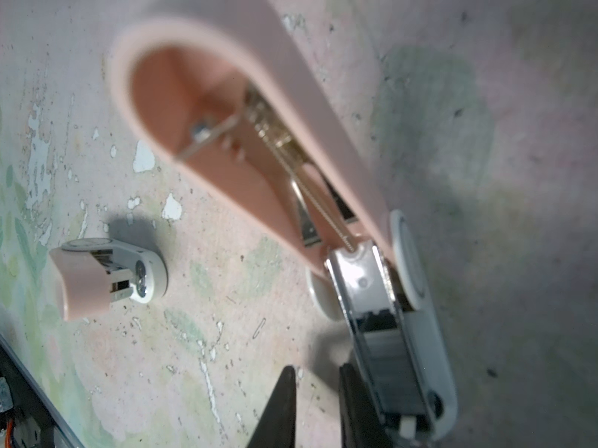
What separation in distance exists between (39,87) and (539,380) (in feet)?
1.091

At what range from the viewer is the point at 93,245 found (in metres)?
0.154

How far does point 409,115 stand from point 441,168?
0.060ft

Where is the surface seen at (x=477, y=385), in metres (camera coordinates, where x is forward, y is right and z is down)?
(0.071, 0.054, 0.046)

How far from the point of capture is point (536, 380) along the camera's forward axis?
6.4 cm

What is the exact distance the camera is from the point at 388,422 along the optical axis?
73 millimetres

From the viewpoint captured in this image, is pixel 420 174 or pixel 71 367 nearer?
pixel 420 174

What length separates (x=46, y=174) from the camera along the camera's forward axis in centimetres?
21.9

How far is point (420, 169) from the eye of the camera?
0.076 metres

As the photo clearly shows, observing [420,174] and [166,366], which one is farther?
[166,366]

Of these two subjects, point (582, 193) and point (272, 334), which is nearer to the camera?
point (582, 193)

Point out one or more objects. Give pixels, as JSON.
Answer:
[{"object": "stapler", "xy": [388, 334]}]

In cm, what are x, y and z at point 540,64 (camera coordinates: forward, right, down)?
(6.1, 6.1, -3.7)

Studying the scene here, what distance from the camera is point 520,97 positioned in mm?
63

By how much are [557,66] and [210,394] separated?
0.181 m

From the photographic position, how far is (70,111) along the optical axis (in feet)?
0.619

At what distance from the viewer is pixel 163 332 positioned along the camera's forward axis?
15.3cm

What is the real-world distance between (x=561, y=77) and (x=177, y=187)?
0.490 ft
